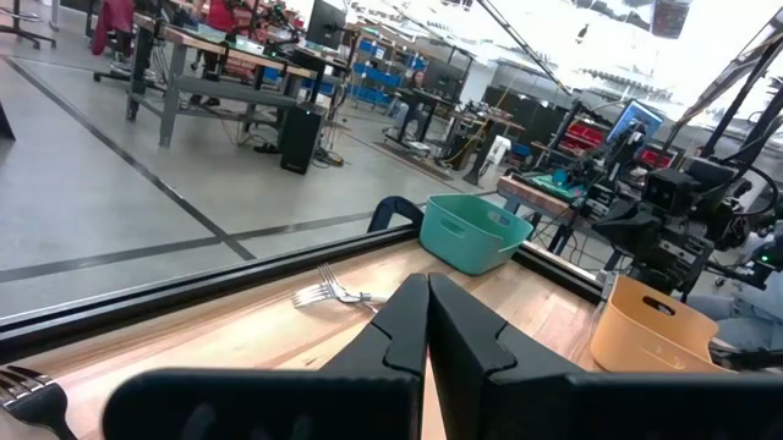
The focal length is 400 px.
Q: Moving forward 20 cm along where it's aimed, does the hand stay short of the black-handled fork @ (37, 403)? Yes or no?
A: no
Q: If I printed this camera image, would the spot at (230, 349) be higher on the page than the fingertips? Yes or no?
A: No.
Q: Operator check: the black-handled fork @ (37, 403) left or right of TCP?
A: Should be left.
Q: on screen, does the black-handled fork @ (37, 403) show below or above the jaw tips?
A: In the photo, the black-handled fork @ (37, 403) is below the jaw tips.
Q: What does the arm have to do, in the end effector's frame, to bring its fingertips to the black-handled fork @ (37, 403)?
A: Move 21.7 cm to the left, 12.0 cm down and 8.1 cm forward.
